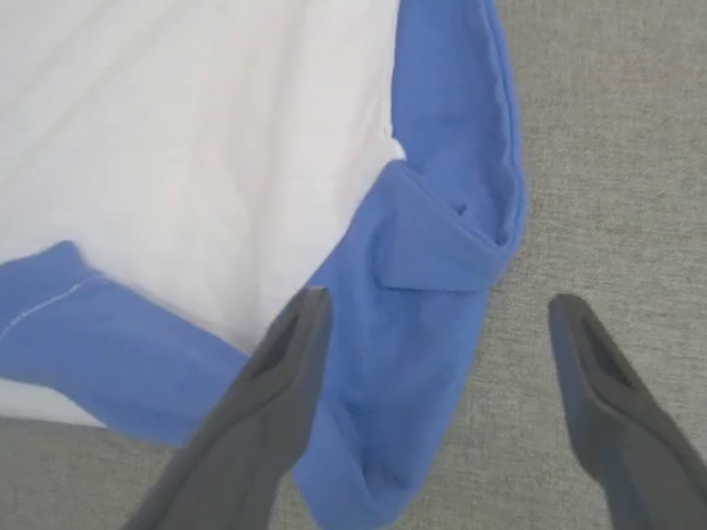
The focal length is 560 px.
* **estimated depth of the point at <142, 150>:** 0.200 metres
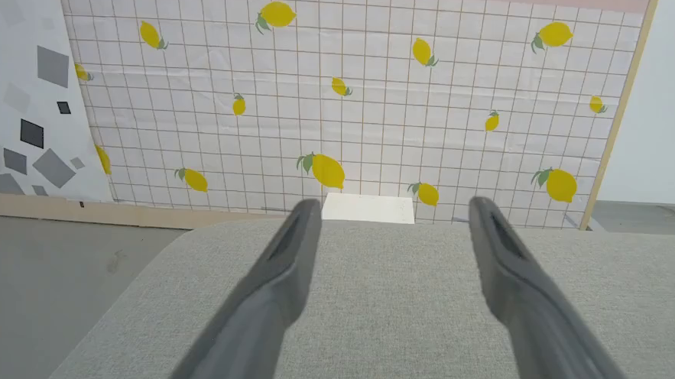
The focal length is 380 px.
* **estimated depth of the point at <621, 255>:** 0.371 metres
